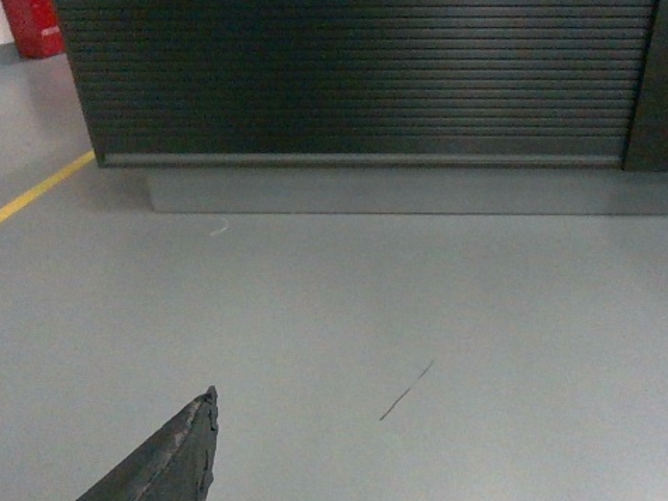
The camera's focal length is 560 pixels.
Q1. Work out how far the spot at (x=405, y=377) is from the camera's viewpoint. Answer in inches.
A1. 37.6 inches.

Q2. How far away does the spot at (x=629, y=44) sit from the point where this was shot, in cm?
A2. 122.0 centimetres.

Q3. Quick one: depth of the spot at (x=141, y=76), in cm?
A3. 140.6 centimetres.

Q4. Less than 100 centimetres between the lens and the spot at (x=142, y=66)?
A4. No.

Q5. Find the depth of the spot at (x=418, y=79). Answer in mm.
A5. 1318 millimetres.

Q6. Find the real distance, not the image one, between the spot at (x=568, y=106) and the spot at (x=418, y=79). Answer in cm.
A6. 36.0 centimetres.

